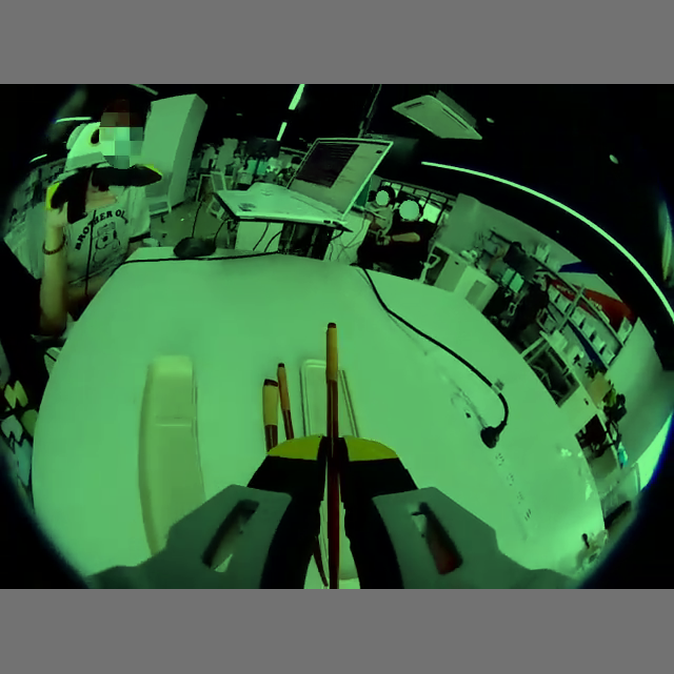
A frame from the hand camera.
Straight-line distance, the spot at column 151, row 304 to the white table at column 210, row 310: 101 millimeters.
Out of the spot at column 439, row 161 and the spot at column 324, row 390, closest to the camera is the spot at column 324, row 390.
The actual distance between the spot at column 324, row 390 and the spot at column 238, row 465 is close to 126 millimeters.
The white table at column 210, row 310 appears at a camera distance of 280 millimeters.
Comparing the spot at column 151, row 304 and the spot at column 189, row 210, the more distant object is the spot at column 189, row 210.
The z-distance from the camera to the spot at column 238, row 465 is 150 millimeters.
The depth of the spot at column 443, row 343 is 439 millimeters.
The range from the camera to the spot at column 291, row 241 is 2360 millimeters.
